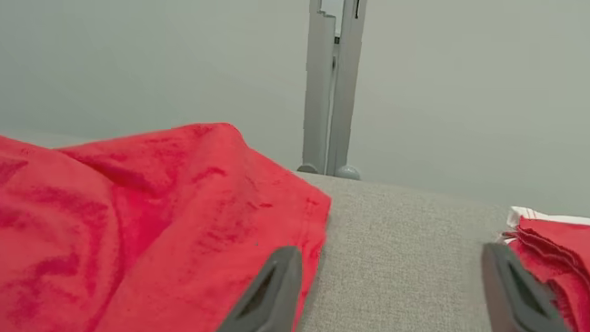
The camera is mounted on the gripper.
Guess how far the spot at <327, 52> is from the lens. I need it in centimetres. 68.2
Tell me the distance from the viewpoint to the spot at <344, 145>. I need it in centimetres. 73.7
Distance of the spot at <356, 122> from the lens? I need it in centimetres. 71.8
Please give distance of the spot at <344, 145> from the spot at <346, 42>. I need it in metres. 0.159
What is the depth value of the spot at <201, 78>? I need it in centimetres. 73.7
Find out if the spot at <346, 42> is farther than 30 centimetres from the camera Yes
